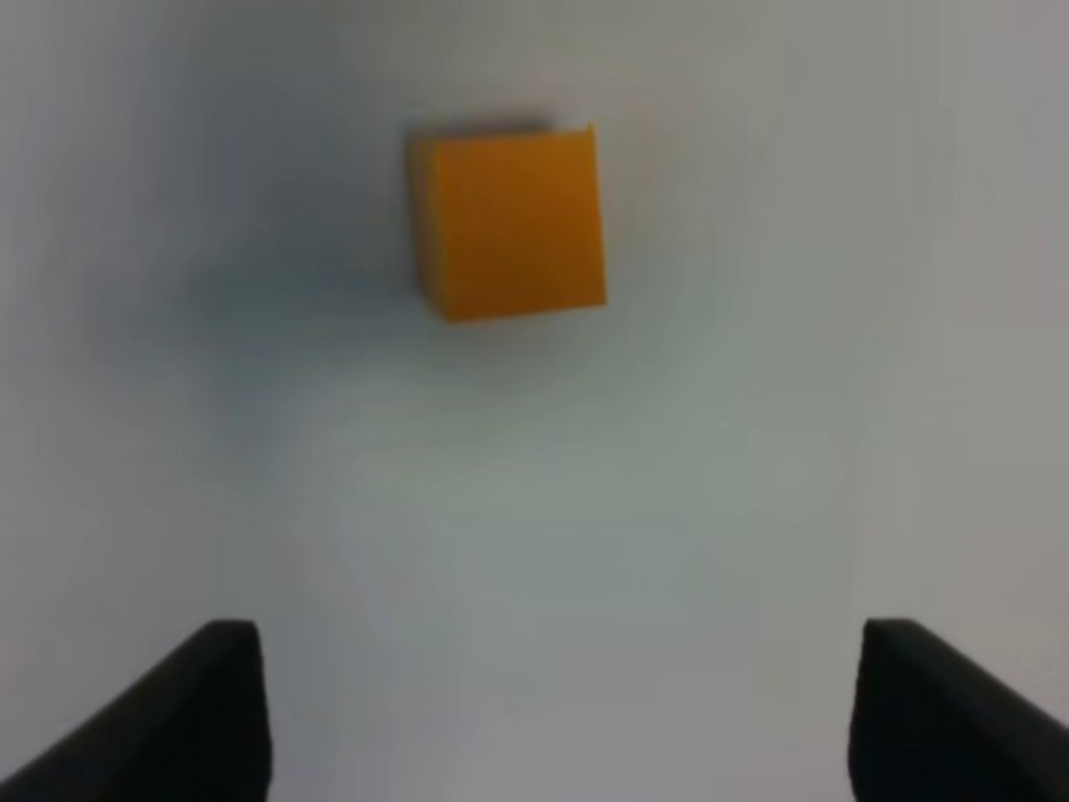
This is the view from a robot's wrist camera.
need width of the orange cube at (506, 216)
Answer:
4.6 centimetres
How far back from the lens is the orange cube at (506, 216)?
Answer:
23.3 centimetres
